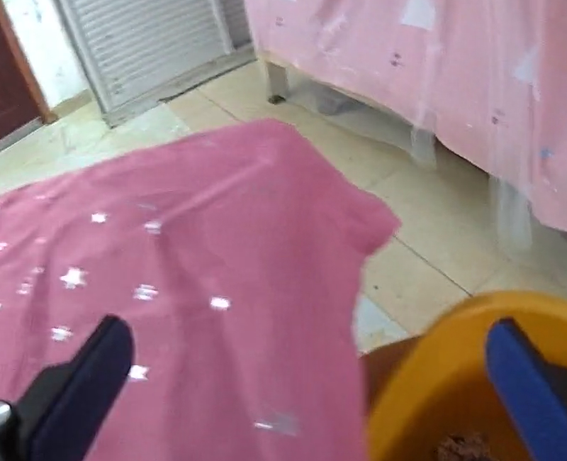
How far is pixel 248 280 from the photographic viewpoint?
0.673 feet

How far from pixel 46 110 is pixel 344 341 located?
9.217 ft

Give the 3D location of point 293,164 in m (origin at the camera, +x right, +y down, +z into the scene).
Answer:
(0.006, -0.042, 0.272)

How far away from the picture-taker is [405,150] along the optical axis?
1.434 metres

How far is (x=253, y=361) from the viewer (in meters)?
0.174

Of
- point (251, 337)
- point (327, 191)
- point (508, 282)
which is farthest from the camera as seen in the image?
point (508, 282)

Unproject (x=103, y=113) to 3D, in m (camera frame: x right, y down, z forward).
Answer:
(-0.946, -0.598, 2.090)

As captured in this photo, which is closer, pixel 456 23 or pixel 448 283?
pixel 456 23

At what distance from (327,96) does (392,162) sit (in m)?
0.461

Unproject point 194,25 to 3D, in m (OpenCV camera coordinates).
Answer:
(-0.480, -1.067, 2.082)

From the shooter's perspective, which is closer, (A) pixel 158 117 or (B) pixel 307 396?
(B) pixel 307 396

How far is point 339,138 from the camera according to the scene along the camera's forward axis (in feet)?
5.276

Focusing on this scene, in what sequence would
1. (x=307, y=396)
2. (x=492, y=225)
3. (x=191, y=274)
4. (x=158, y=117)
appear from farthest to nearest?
(x=158, y=117) → (x=492, y=225) → (x=191, y=274) → (x=307, y=396)

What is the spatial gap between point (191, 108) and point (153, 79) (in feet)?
0.992

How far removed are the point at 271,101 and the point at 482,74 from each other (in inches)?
45.86

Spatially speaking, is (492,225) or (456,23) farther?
(492,225)

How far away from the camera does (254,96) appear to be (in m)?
2.020

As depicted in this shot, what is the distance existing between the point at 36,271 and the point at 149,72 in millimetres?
2115

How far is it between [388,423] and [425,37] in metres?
1.000

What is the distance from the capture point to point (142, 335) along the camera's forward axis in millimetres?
195

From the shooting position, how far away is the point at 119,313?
0.680 ft

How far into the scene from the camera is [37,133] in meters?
2.388

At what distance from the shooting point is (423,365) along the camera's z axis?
0.957 ft
